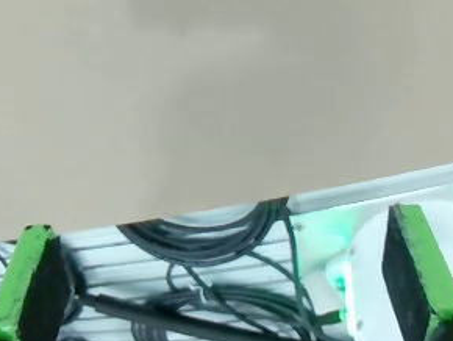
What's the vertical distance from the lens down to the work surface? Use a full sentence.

The lens's height over the work surface is 0.243 m.

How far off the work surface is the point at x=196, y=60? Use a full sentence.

The point at x=196, y=60 is 0.000 m above the work surface.

